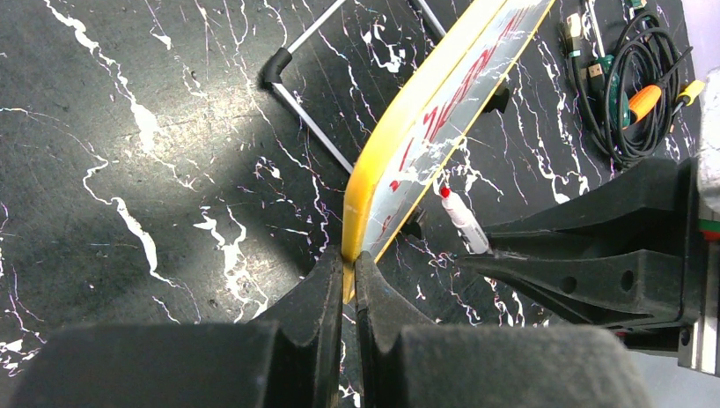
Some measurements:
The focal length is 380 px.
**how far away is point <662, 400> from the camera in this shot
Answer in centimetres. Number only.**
56.3

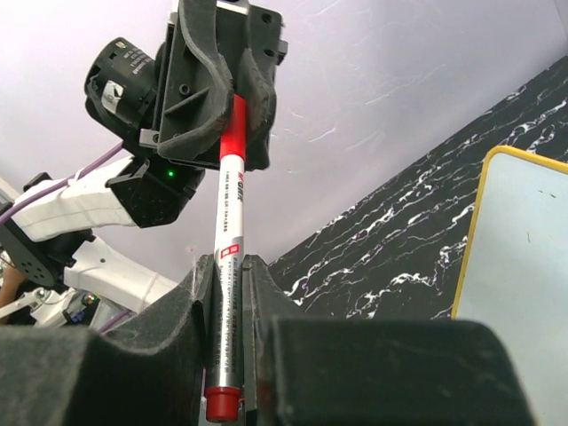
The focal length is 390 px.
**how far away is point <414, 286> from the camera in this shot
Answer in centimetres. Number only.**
54.7

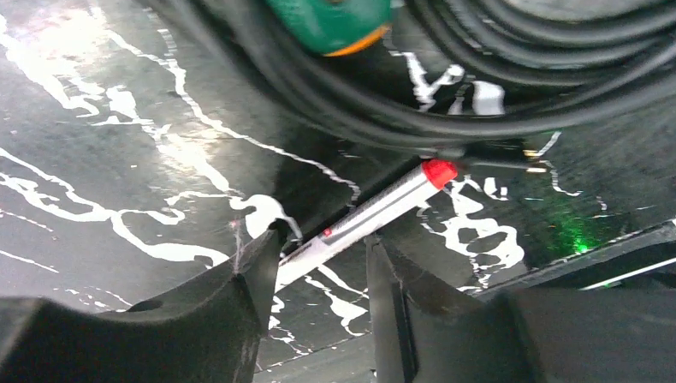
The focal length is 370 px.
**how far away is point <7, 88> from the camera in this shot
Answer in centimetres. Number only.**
10.8

